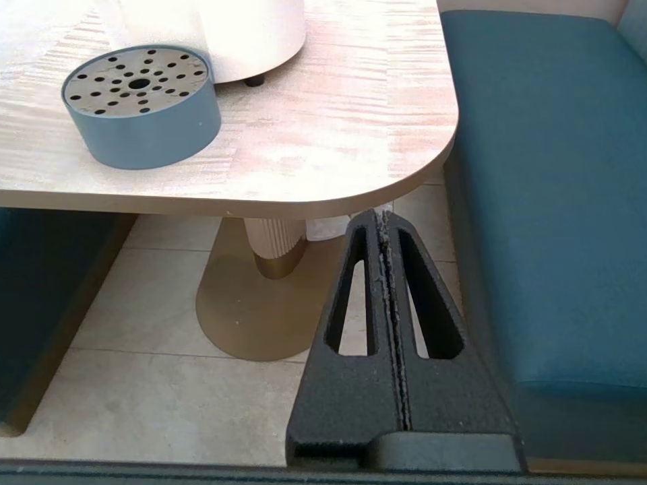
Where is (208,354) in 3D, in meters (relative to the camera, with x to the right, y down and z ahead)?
(-0.281, 0.275, 1.072)

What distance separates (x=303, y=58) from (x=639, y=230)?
2.031 feet

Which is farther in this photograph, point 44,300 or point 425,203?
point 425,203

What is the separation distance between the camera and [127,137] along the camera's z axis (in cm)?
34.8

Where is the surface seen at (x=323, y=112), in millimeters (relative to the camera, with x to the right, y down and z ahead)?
(1, -125, 419)

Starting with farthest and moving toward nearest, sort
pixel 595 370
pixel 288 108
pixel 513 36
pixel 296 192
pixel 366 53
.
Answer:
pixel 513 36 > pixel 595 370 > pixel 366 53 > pixel 288 108 > pixel 296 192

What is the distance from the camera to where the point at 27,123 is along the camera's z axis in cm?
42.0

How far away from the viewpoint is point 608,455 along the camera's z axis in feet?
2.33

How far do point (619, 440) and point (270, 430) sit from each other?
2.157 feet

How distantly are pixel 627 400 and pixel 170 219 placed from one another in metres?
1.24

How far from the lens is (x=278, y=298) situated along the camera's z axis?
1.17 m

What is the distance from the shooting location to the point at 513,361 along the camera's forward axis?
0.60 metres

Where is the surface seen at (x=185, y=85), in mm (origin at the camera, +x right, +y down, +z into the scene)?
(-116, -132, 367)

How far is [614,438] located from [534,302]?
0.26m

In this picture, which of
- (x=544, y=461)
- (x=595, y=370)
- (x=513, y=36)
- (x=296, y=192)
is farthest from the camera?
(x=513, y=36)

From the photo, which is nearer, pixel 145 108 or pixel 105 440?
pixel 145 108

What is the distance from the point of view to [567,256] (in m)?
0.67

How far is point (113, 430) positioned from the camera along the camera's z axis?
0.96 metres

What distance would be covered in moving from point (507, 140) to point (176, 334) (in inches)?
35.57

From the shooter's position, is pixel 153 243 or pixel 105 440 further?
pixel 153 243

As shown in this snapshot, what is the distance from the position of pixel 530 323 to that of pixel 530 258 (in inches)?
4.72

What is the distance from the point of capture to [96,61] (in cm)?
39.6

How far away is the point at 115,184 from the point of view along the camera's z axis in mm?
358
